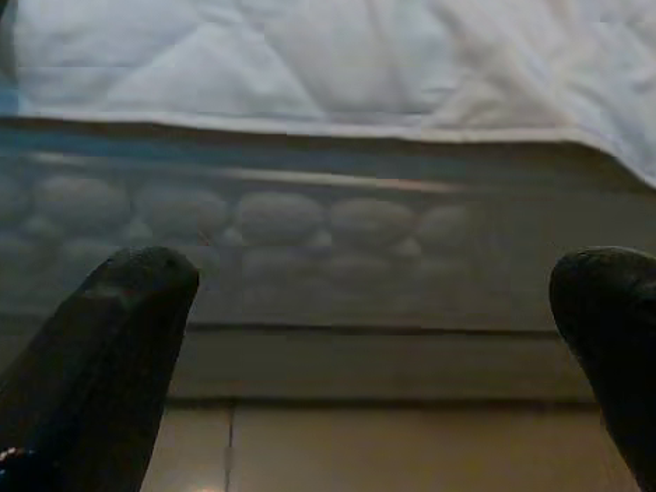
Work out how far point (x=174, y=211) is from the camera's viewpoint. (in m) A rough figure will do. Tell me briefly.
Looks like 0.38 meters.
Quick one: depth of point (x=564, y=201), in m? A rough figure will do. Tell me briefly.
0.37 meters from the camera.
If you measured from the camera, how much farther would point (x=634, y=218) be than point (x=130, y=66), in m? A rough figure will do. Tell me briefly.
Point (x=634, y=218) is 0.06 meters farther back.
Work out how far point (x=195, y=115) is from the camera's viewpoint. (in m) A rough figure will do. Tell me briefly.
Approximately 0.33 meters.
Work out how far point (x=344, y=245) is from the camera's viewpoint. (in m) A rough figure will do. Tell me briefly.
Point (x=344, y=245) sits about 0.41 meters away.
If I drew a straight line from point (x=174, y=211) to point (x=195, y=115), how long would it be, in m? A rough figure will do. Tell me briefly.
Estimated: 0.08 meters.
